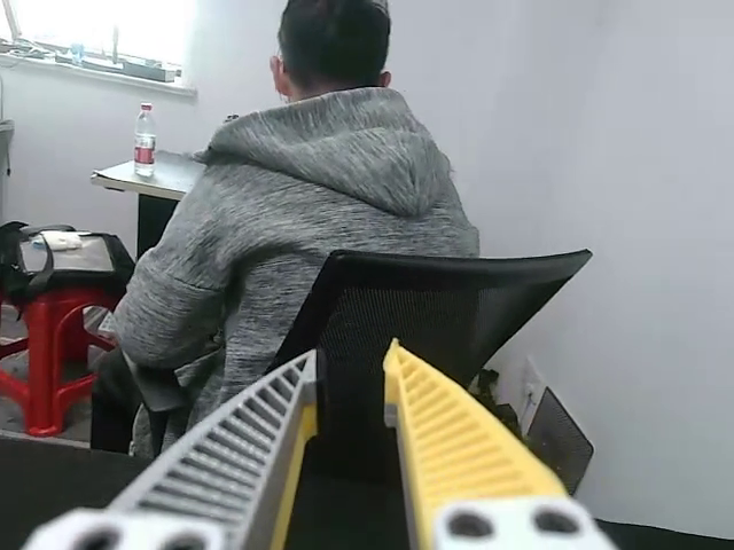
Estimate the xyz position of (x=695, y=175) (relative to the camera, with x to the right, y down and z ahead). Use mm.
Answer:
(740, -202, 1135)

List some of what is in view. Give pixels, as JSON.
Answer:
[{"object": "window", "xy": [98, 24]}]

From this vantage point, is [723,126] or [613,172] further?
[613,172]

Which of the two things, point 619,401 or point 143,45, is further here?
point 143,45

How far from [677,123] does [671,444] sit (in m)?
0.718

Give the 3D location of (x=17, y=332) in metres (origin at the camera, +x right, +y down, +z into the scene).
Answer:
(-1.030, 0.196, 1.601)

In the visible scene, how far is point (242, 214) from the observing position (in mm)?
595

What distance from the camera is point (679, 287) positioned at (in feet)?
3.767

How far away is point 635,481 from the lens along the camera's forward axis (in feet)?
3.973

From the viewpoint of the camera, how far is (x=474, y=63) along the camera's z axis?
1.807 m

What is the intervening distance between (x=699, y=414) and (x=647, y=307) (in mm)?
271

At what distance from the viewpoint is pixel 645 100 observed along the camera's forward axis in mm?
1313

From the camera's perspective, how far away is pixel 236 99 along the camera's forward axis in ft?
6.119

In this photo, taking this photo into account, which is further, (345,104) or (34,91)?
(34,91)

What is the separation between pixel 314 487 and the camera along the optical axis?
515 mm

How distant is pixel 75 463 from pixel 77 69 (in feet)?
5.660

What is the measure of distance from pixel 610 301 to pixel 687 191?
34.3cm

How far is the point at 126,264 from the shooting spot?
4.890 ft
